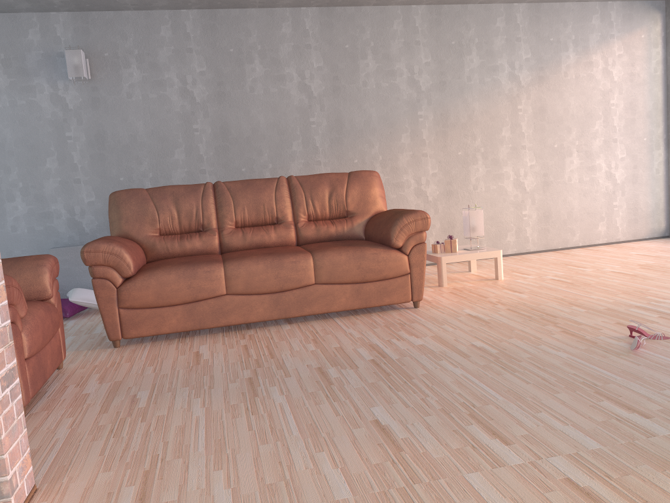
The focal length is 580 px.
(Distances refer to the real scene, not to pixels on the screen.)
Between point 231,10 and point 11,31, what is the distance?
1805 millimetres

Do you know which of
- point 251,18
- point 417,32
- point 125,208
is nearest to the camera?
point 125,208

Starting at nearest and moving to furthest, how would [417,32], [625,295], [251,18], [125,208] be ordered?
1. [625,295]
2. [125,208]
3. [251,18]
4. [417,32]

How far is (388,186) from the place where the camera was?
5.56 metres

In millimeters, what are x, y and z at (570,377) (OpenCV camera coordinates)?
(968, 518, 2389)

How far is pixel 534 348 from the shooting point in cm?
281

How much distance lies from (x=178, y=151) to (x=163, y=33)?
1005 mm

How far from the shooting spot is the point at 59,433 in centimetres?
225

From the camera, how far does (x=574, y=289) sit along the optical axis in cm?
406

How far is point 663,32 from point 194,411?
6168 millimetres

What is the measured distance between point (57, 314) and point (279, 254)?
52.3 inches

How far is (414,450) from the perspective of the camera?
1865 mm

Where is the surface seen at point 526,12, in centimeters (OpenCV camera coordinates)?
(188, -235, 569)

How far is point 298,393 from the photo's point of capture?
8.11ft

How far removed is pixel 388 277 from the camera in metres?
3.80

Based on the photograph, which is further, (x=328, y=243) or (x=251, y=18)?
(x=251, y=18)

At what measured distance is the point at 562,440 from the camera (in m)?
1.85

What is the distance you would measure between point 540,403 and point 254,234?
8.30 feet

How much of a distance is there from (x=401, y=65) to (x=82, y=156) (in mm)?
2980

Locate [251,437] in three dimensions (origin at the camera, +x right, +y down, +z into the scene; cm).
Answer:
(-30, 66, 206)

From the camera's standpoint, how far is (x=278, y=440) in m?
2.02

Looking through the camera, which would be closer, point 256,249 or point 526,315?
point 526,315
